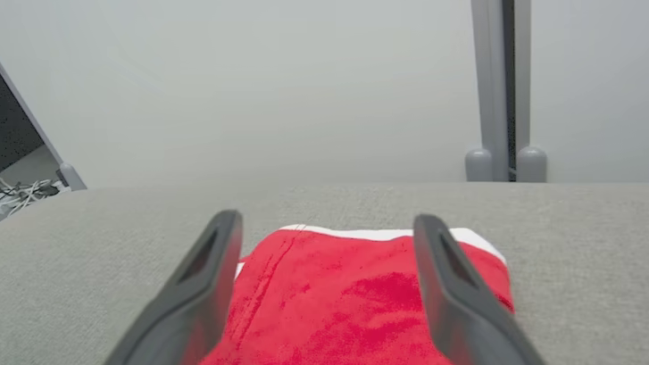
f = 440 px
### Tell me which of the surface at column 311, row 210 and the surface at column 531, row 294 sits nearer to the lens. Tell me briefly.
The surface at column 531, row 294 is in front.

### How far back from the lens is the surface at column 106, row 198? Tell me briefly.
Roughly 0.558 m.

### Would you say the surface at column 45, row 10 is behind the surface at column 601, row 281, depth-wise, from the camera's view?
Yes.

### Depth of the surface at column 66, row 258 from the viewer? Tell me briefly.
Estimated at 0.431 m.

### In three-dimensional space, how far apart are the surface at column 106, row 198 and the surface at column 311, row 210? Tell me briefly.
Straight line: 0.306 m.

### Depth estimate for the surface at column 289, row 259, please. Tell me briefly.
I'd estimate 0.256 m.

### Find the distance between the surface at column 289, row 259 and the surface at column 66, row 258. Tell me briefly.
It's about 0.294 m.

